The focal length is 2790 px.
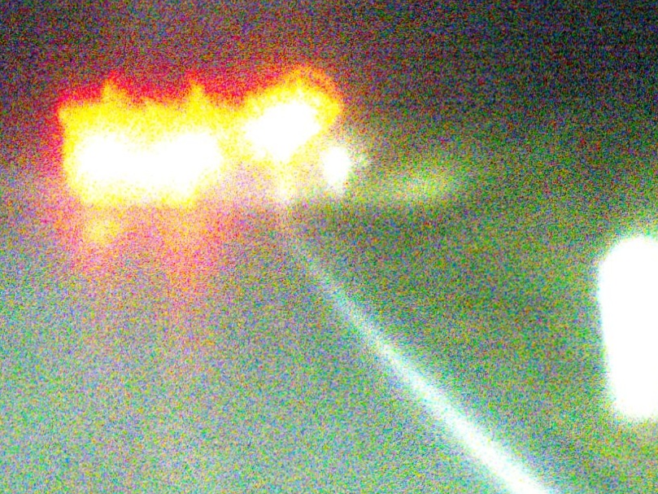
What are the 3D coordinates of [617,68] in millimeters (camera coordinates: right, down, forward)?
(6142, -3770, 59739)

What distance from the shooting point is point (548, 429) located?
14407mm

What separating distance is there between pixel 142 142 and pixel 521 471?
30872mm

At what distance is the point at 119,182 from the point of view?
1691 inches

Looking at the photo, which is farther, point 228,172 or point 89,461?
point 228,172

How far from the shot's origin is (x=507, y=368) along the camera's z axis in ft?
57.7

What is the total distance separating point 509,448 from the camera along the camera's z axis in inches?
533

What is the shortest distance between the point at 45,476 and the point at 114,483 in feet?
1.56

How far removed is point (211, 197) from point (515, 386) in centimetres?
2627

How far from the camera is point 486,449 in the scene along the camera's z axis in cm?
1340

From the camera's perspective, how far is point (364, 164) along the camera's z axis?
62896 mm

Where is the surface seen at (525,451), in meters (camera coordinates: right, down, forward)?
(0.89, 0.92, 12.77)

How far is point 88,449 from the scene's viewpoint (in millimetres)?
12563

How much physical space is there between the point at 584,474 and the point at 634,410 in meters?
2.43

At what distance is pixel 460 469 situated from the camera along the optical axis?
12521mm

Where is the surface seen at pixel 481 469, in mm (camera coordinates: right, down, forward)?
(673, 984, 12493)

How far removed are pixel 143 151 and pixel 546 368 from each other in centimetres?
2589

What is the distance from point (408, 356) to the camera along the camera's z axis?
18.2 m

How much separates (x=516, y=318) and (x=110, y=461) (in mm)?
8853
